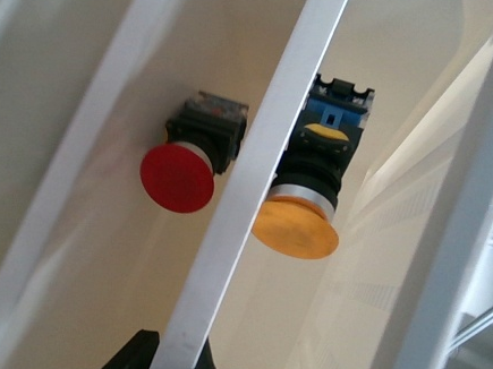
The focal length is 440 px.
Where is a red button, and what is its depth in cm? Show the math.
Position in the image: (178, 177)
Edge pixels: (141, 177), (213, 177)
Size in pixels = 213 − 141 = 72 px
Actual size ≈ 3.5 cm
Depth = focal length × actual size / size in pixels = 440 × 3.5 / 72 = 21.4 cm
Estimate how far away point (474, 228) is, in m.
0.129
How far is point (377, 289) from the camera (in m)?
0.205
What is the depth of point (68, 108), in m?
0.253
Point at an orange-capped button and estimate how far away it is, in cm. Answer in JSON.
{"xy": [298, 228], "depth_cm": 19.4}
